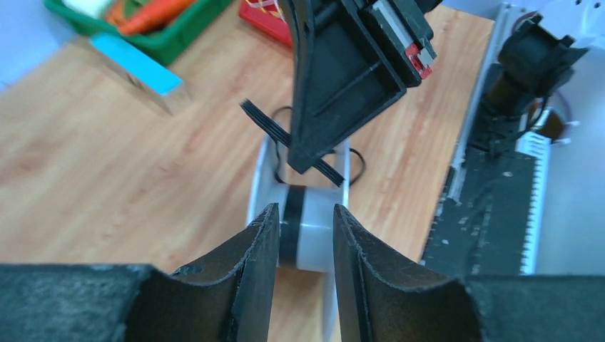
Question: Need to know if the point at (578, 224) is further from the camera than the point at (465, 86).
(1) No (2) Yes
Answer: (1)

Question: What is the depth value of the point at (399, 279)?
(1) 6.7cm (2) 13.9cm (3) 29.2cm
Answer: (1)

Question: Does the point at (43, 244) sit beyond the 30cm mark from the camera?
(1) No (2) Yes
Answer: (2)

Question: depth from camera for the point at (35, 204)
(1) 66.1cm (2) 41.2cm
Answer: (2)

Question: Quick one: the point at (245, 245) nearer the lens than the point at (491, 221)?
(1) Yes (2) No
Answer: (1)

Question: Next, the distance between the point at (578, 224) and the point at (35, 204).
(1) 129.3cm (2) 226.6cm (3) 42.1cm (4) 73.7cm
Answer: (4)

